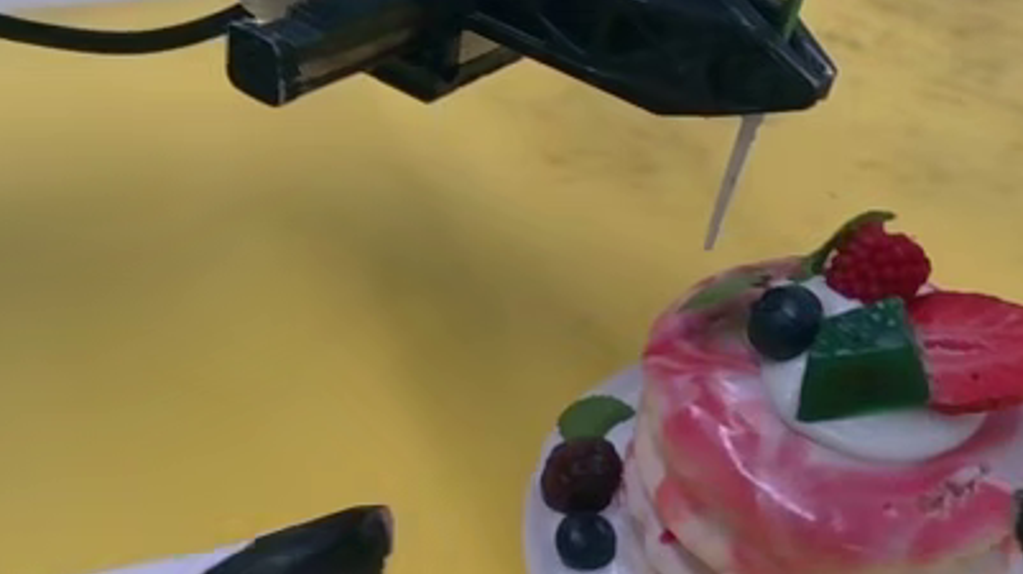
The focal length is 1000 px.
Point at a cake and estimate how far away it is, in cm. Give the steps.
Pixel: (840, 419)
Opposite edges: (656, 323), (1003, 569)
Size in the image = √((1003 - 656)² + (569 - 323)²) = 425 px
True size ≈ 8.4 cm
Depth = focal length × true size / size in the image = 1000 × 8.4 / 425 = 19.8 cm
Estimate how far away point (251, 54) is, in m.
0.170
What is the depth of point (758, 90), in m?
0.190
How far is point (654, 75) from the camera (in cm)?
19.3
